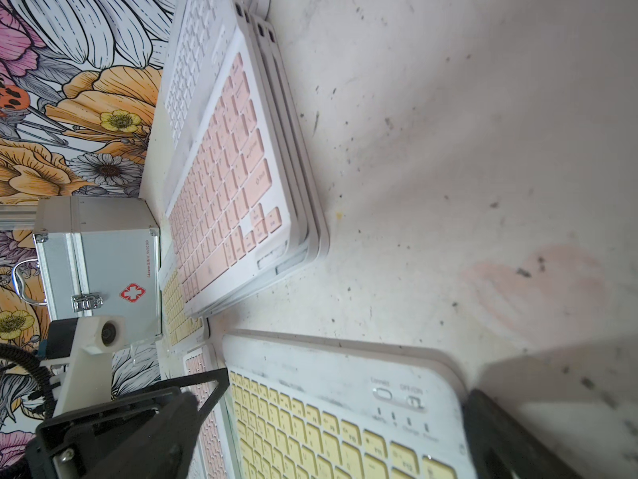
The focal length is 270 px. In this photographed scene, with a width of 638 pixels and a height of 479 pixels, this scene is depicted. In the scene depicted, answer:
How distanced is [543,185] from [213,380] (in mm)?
312

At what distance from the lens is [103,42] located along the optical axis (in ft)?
1.202

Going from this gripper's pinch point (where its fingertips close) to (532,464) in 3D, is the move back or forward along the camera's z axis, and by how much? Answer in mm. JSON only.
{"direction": "back", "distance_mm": 34}

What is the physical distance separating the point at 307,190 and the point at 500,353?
0.369 ft

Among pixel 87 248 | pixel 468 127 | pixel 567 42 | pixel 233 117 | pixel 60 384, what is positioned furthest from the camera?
pixel 87 248

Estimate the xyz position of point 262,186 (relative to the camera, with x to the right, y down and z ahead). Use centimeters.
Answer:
(-3.2, -2.7, 15.4)

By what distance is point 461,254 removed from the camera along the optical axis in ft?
0.311

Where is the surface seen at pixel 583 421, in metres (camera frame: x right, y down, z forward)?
(0.075, 0.048, 0.071)

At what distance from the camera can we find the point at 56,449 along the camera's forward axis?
17.2 centimetres

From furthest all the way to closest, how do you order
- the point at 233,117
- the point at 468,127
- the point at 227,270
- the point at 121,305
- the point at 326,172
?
the point at 121,305 → the point at 227,270 → the point at 233,117 → the point at 326,172 → the point at 468,127

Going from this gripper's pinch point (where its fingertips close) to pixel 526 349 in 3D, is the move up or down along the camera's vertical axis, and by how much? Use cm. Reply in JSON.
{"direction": "up", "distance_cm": 2.2}

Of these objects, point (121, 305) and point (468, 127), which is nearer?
point (468, 127)

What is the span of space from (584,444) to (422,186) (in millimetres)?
88

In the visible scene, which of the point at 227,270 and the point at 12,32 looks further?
the point at 12,32

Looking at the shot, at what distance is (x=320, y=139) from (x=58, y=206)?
0.560 m

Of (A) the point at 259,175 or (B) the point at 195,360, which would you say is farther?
(B) the point at 195,360

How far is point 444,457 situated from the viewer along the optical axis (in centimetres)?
10.5

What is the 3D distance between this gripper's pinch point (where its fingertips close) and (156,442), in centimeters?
5.3

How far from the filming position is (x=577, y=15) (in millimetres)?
69

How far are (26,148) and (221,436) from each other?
56.2 cm

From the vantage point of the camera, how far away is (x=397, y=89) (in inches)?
4.35

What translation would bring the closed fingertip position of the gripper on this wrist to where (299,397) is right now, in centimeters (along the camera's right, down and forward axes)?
(-1.8, 4.8, 9.0)

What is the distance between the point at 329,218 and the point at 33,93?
0.517m

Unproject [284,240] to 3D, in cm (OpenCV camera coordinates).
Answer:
(-1.8, 0.1, 14.0)

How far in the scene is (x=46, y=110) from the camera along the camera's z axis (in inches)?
17.14

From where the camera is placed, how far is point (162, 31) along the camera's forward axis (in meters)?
0.370

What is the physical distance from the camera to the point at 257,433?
245 mm
